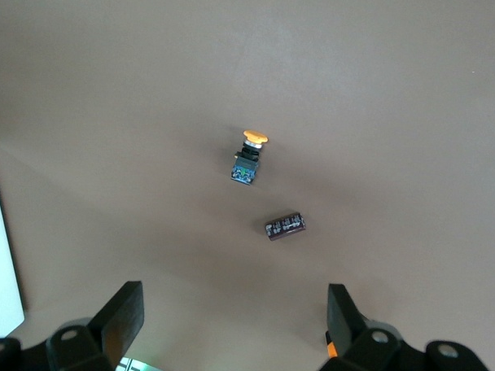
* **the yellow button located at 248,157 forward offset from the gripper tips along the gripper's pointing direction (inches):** 13.1
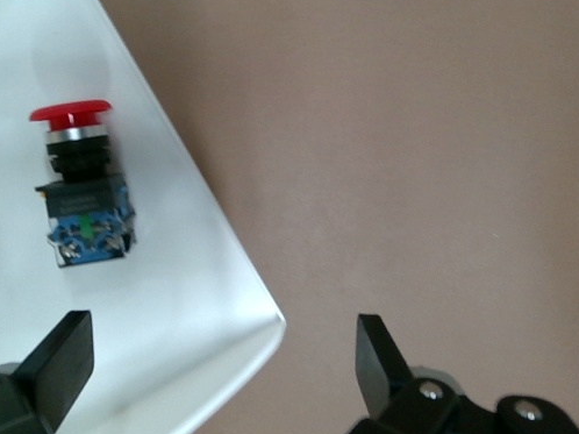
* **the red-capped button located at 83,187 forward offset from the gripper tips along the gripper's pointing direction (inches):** 2.4
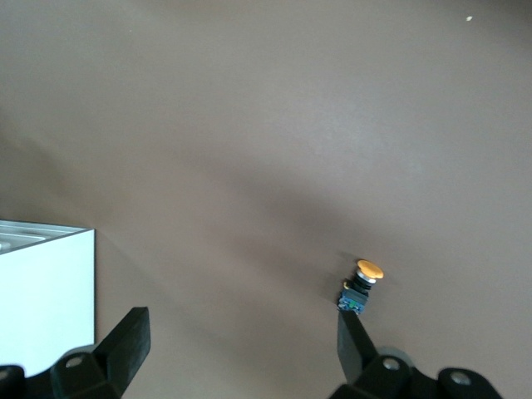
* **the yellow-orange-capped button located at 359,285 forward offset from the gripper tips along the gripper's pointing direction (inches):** 11.3
